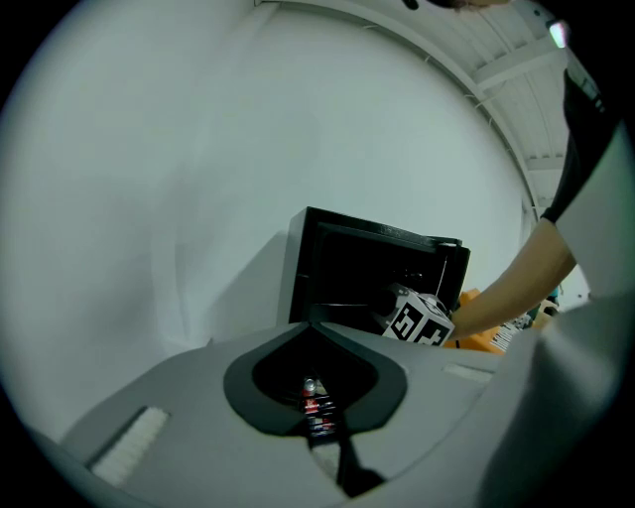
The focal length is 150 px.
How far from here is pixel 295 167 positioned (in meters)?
0.58

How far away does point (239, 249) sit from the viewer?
0.59 m

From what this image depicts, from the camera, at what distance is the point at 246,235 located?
23.17 inches

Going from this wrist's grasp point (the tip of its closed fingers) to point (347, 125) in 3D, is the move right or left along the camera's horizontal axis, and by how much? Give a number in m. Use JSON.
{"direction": "right", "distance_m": 0.139}

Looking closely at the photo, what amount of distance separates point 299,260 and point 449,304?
38.5 centimetres

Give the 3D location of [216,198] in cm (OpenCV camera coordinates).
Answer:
(-41.5, -22.2, 53.4)

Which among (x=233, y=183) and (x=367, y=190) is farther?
(x=367, y=190)

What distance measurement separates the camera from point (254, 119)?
50.1 centimetres

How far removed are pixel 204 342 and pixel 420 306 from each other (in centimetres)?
95.5

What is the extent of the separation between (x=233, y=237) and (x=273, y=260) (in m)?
0.19

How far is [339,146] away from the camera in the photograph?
1.961 ft

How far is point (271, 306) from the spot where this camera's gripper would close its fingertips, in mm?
621

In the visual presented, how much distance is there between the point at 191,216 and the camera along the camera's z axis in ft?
1.70

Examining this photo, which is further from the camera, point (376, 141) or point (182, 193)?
point (376, 141)

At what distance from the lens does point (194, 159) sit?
47.4cm

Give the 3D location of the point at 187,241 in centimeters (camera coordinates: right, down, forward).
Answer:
(-56.5, -4.7, 53.0)

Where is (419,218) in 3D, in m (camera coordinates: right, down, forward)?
(0.577, -0.191, 0.742)

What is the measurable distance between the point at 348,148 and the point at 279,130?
32.3 centimetres

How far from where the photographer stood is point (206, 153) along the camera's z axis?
48.4 centimetres

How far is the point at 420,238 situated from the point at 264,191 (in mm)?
568

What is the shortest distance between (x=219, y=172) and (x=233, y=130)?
20.1 centimetres

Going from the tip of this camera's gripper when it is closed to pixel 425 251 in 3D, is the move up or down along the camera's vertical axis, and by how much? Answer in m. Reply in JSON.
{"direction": "up", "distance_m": 0.055}

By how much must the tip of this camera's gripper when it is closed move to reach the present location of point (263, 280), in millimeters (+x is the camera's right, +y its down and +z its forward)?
(-245, 70, 523)

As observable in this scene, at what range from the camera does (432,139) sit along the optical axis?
68.5 centimetres
